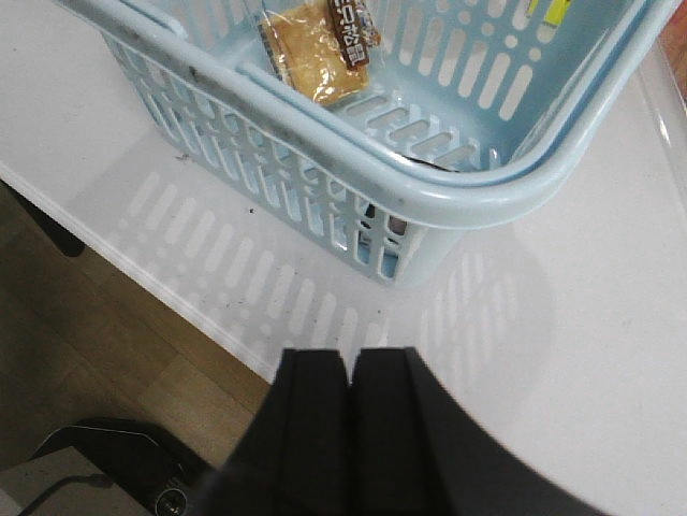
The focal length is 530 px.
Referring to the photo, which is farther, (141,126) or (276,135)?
(141,126)

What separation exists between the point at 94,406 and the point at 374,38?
105.4cm

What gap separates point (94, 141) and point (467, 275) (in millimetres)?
317

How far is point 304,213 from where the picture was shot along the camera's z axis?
13.85 inches

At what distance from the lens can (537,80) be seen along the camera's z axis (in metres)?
0.376

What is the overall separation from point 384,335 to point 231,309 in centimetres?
11.1

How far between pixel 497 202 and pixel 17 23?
490 millimetres

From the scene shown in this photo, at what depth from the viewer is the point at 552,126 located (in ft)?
0.738

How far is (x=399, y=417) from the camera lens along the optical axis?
90 millimetres

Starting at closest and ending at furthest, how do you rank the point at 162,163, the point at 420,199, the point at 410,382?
the point at 410,382 < the point at 420,199 < the point at 162,163

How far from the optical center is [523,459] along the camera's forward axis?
0.342 meters

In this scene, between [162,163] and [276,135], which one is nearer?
[276,135]

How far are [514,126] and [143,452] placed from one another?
102.3 centimetres

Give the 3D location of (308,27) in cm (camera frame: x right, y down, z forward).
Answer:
(-2.4, -16.3, 39.8)

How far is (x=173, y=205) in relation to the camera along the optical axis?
1.350 feet

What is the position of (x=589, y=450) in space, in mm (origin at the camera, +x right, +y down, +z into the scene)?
(162, 133, 346)

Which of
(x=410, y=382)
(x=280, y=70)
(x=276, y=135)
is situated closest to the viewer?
(x=410, y=382)

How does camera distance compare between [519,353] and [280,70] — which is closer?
[519,353]

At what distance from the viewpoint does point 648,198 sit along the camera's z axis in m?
0.432

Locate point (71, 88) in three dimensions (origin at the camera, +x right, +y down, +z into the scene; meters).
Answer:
(-0.230, -0.134, 0.457)

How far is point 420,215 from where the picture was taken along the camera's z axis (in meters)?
0.213

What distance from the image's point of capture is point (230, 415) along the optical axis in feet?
3.784

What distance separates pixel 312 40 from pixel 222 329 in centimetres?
22.4
